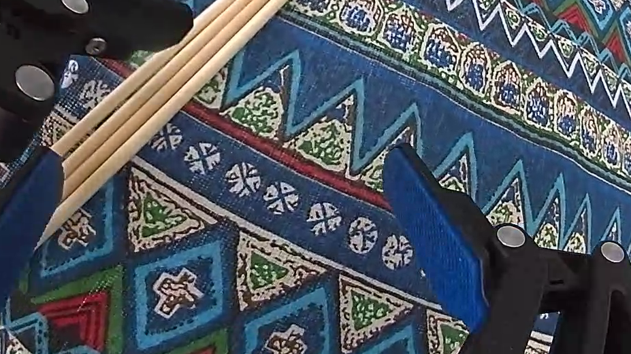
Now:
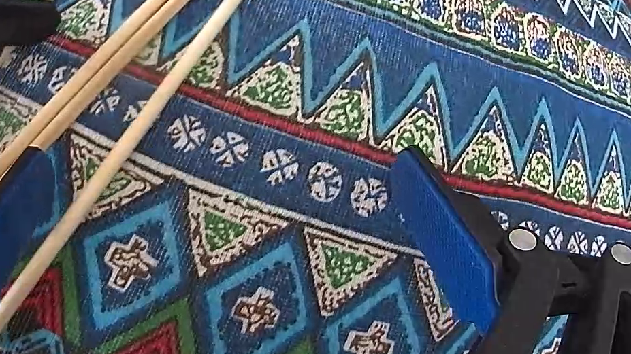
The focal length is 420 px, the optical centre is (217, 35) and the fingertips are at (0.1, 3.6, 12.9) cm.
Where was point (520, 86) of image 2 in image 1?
[542, 161]
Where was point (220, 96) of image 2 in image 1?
[278, 147]
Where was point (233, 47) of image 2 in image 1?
[293, 100]
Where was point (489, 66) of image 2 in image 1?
[518, 140]
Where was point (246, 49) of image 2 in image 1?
[305, 104]
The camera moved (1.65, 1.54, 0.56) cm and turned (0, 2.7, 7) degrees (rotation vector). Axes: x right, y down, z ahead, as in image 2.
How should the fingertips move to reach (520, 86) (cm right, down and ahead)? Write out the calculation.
Same point in image 1: (542, 161)
Lens distortion: too large to triangulate
Estimated depth ≈ 12.6 cm
Right of the camera ≈ 11.3 cm
Down from the camera ≈ 1.9 cm
Offset = (right, down, depth) - fingertips = (11.3, 1.9, 12.6) - (0.1, 3.6, 12.9) = (11.2, -1.7, -0.3) cm
Would closing now pinch that exact spot? no
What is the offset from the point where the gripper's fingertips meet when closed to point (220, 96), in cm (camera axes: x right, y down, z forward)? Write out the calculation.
Same point in image 1: (278, 147)
Lens distortion: small
With the camera's turn undone = (278, 147) rotated by (0, -2.7, -7) degrees = (271, 139)
Shift in x = 271 - 220 = 51 px
Pixels from centre = 271 - 217 = 54 px
Depth = (focal length · move right - pixels from centre · move ahead) / shift = (420 · 1.65 - 54 · 0.56) / 51 = (693 - 30.24) / 51 = 662.76 / 51 = 13.0 cm
Right of the camera = (x - centre x) · depth / focal length = (220 - 217) · 13.0 / 420 = 0.1 cm
Down from the camera = (y - centre y) · depth / focal length = (96 - 35) · 13.0 / 420 = 1.9 cm
Offset = (right, down, depth) - fingertips = (0.1, 1.9, 13.0) - (0.1, 3.6, 12.9) = (0.0, -1.7, 0.1) cm
Would closing now pinch that exact spot? maybe
